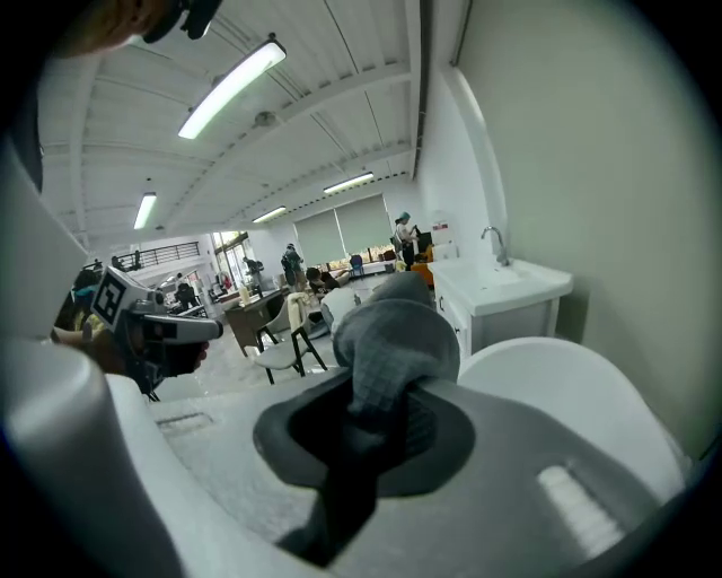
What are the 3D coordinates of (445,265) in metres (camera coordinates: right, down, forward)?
(0.711, -0.177, 1.418)

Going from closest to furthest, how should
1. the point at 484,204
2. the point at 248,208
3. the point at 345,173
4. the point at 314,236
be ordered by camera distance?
the point at 484,204 → the point at 345,173 → the point at 248,208 → the point at 314,236

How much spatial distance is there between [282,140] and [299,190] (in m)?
1.900

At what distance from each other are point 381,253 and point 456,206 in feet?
13.333

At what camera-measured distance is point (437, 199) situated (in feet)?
9.056

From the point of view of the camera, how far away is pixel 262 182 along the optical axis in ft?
10.373

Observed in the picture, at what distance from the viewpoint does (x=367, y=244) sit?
555.8 centimetres

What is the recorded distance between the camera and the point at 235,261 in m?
4.949

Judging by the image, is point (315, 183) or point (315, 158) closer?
point (315, 158)

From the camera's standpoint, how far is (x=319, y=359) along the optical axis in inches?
55.97

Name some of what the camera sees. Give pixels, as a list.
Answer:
- cloth (388,339)

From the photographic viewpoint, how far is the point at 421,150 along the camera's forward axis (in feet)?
9.587

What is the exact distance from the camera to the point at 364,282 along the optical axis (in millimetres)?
5373

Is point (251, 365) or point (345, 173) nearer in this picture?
point (251, 365)

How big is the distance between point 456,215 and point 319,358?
227.6 centimetres

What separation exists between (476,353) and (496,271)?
0.780 metres

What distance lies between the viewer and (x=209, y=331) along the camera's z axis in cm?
17.2

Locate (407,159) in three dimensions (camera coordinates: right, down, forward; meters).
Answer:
(1.162, -3.365, 3.881)
